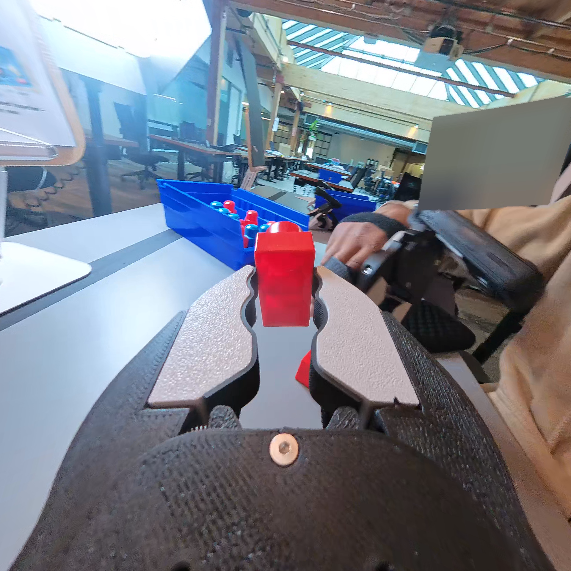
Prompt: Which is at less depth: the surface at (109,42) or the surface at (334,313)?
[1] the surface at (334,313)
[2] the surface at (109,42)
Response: [1]

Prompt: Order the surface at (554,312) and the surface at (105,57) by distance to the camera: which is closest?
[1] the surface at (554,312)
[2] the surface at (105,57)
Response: [1]

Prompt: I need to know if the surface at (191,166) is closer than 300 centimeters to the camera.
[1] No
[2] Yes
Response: [1]

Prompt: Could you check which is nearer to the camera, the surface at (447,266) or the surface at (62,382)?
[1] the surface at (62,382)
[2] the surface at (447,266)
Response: [1]

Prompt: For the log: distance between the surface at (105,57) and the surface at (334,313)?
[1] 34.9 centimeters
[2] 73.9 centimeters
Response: [2]

